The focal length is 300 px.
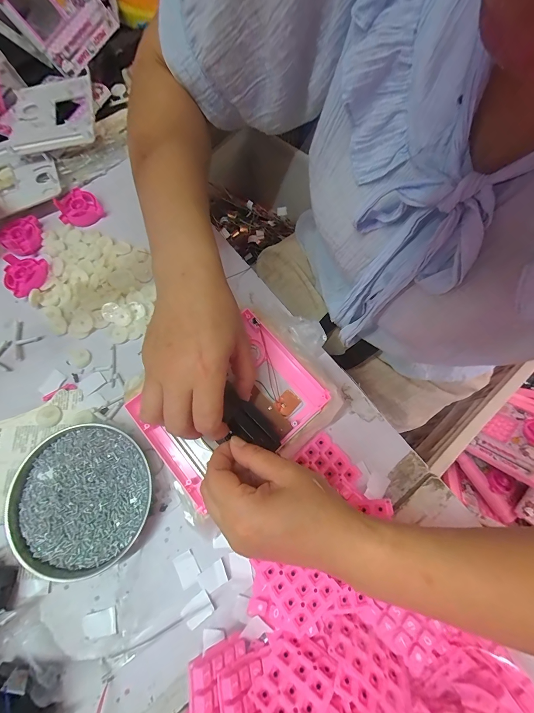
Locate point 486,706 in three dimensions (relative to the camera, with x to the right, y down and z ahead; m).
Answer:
(0.159, 0.254, 0.218)

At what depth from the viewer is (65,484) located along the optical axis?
30.1cm

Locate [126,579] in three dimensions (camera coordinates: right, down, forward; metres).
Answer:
(-0.136, 0.216, 0.292)

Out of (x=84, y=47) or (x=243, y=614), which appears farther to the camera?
(x=84, y=47)

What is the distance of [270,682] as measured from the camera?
0.231 metres

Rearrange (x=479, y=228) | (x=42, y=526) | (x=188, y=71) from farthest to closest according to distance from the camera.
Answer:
(x=42, y=526) > (x=188, y=71) > (x=479, y=228)

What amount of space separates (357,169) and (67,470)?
38.8 cm

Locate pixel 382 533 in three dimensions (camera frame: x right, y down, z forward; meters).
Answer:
(0.077, 0.118, 0.200)

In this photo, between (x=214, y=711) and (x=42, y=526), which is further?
(x=42, y=526)

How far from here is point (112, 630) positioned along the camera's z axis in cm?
27.9

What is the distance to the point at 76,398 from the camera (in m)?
0.342

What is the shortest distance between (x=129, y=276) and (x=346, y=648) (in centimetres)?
42.2

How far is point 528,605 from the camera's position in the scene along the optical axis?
17.2 centimetres

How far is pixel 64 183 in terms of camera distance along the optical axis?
428 mm

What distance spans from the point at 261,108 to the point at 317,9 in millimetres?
74

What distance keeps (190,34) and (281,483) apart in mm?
356

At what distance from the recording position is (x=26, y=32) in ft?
1.406

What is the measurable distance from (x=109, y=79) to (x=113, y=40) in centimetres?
6.1

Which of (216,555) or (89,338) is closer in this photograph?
(216,555)

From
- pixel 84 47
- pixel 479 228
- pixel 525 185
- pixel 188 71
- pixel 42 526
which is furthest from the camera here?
pixel 84 47

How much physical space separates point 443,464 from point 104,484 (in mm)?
562

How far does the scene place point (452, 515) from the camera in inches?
11.69

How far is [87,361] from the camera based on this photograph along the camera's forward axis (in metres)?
0.355
